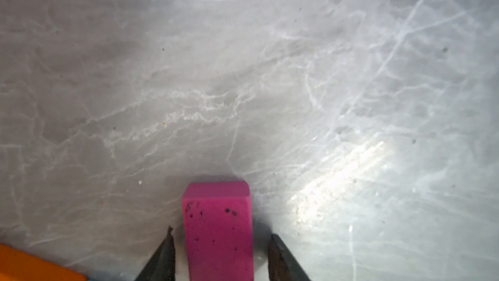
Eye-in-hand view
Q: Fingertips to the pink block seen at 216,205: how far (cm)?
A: 2.9 cm.
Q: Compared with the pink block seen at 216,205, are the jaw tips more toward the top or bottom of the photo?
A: Bottom.
